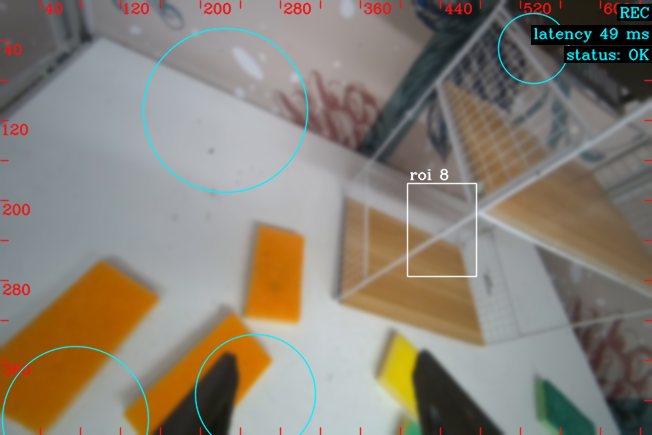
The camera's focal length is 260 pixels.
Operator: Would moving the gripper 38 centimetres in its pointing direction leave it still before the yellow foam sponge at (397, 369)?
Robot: no
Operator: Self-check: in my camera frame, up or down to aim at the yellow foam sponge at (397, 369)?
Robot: down
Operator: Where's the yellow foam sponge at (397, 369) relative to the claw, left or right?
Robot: right
